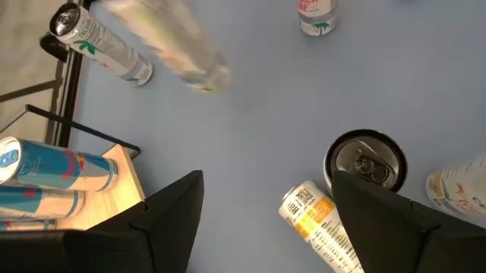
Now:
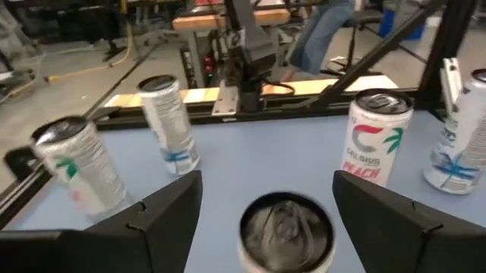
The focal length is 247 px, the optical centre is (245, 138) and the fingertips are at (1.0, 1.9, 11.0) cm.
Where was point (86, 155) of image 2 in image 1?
[94, 35]
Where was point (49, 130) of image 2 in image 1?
[58, 23]
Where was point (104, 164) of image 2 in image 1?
[110, 38]
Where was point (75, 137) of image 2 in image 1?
[79, 23]
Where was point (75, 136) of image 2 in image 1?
[78, 23]
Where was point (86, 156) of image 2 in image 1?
[94, 36]
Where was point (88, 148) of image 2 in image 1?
[92, 29]
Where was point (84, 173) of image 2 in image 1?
[100, 48]
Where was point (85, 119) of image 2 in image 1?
[76, 5]
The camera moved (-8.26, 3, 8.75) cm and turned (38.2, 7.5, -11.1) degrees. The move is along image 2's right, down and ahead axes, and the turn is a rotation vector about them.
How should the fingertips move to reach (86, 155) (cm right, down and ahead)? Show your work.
Same point in image 1: (94, 35)
Lens distortion: small, but the parallax is too slight for a reliable depth
Depth by eye ≈ 26.4 cm
Right of the camera = (x − centre x) × depth ÷ focal length = (86 − 245) × 26.4 ÷ 247 = -17.0 cm
Down from the camera = (y − centre y) × depth ÷ focal length = (155 − 138) × 26.4 ÷ 247 = 1.8 cm
From the fingertips = (right, down, depth) − fingertips = (-17.0, 1.8, 26.4) − (1.0, 1.9, 11.0) = (-18.0, -0.1, 15.4) cm
Between the fingers? no
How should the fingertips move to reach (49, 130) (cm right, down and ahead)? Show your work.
Same point in image 1: (58, 23)
Lens distortion: small, but the parallax is too slight for a reliable depth
Depth by eye ≈ 25.6 cm
Right of the camera ≈ -20.6 cm
Down from the camera ≈ -0.8 cm
From the fingertips = (right, down, depth) − fingertips = (-20.6, -0.8, 25.6) − (1.0, 1.9, 11.0) = (-21.6, -2.7, 14.6) cm
Between the fingers? no
